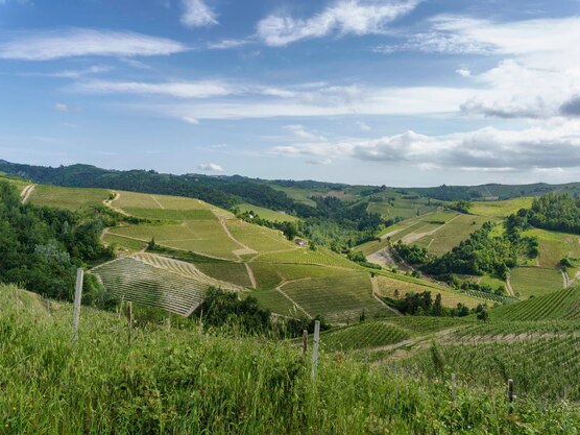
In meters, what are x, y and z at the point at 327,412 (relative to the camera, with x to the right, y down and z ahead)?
(0.43, 2.25, 4.93)

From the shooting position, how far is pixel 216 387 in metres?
5.05

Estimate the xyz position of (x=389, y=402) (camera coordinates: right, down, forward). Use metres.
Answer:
(1.40, 2.60, 5.98)

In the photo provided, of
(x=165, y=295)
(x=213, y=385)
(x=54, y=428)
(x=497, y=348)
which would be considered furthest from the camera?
(x=165, y=295)

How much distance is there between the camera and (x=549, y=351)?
37.1 metres

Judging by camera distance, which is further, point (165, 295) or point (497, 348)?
point (165, 295)

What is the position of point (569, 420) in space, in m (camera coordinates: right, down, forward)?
(4.26, 3.10, 6.40)

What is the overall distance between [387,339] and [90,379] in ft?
183

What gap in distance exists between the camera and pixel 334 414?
5.04 m

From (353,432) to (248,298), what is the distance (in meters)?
62.3

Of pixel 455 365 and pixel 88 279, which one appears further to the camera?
pixel 88 279

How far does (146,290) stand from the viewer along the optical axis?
7679 cm

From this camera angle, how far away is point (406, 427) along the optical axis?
5.05 metres

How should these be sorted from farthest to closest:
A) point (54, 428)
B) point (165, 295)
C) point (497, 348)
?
point (165, 295), point (497, 348), point (54, 428)

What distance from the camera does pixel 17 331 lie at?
6473 millimetres

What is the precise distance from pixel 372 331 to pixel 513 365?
3020cm

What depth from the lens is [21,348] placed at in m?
5.75

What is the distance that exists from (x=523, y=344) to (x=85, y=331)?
144 ft

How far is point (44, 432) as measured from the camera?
396 cm

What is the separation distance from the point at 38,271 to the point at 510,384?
7498 centimetres

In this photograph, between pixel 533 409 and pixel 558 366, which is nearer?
pixel 533 409

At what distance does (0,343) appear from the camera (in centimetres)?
611

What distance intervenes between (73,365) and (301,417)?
2.90 meters
